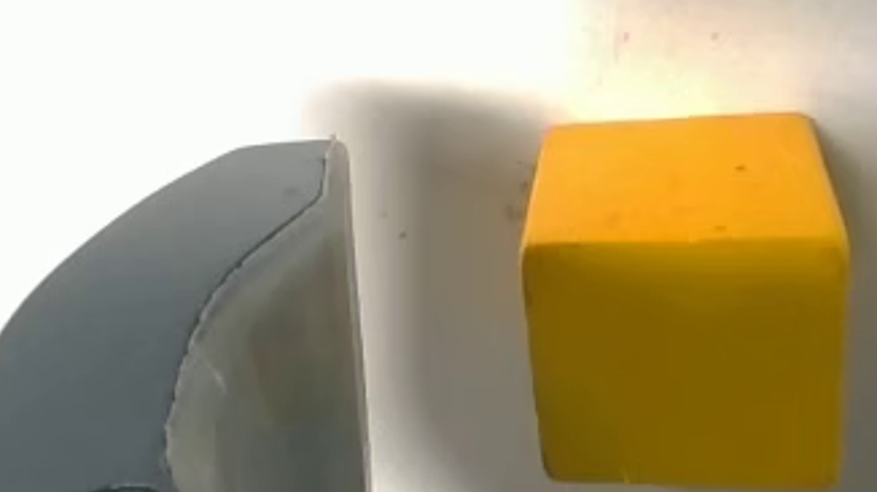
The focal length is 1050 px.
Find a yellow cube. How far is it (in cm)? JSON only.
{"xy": [687, 297], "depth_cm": 13.2}
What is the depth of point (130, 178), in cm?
19.7
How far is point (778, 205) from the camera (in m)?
0.133
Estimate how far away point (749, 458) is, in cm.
14.0
